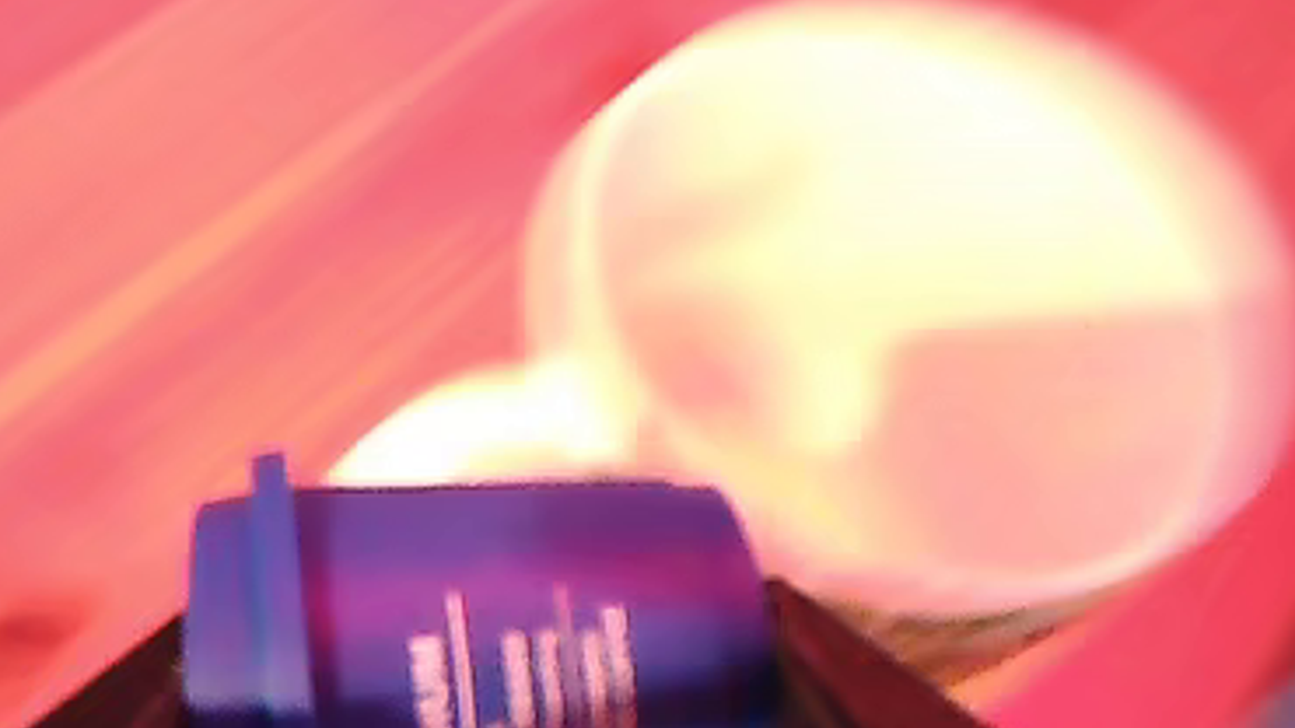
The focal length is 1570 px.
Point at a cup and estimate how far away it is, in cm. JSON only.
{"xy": [890, 271], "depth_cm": 21.9}
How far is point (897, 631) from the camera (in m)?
0.166
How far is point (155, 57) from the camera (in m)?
0.302
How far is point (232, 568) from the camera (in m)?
0.112
